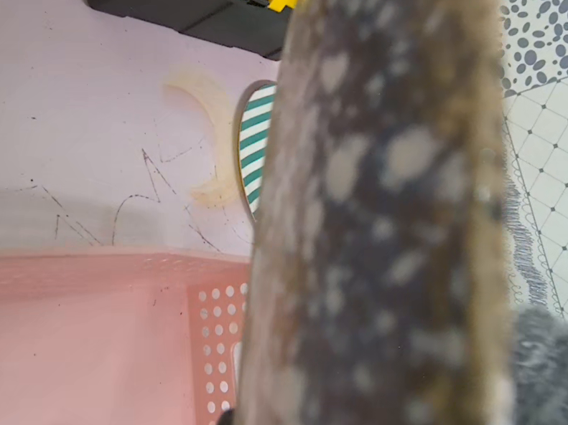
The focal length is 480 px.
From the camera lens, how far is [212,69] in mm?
566

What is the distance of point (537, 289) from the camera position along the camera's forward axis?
2.566ft

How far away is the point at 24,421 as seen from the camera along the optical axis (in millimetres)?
324

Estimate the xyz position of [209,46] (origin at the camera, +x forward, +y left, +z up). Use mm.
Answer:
(568, 90, 189)

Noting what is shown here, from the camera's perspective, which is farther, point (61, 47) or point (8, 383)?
point (61, 47)

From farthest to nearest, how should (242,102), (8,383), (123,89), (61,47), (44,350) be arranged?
(242,102), (123,89), (61,47), (44,350), (8,383)

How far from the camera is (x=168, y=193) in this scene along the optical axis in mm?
467

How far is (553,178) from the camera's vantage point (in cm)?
74.0

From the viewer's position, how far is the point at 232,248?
20.79 inches

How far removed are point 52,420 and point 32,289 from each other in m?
0.082

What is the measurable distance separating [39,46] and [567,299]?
2.571ft

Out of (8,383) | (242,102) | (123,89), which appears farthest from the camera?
(242,102)

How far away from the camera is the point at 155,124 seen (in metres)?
0.471

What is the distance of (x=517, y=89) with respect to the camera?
29.22 inches

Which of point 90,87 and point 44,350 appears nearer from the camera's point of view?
point 44,350

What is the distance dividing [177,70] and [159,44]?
0.100 ft

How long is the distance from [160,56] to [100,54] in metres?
0.077

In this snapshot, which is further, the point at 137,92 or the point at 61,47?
the point at 137,92

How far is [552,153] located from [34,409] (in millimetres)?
732

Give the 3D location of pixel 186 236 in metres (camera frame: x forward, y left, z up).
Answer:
(0.476, 0.095, -0.019)

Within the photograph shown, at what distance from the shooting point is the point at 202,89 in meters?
0.542

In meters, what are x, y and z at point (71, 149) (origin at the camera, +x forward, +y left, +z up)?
(0.389, 0.172, 0.049)

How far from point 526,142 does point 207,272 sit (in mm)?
575
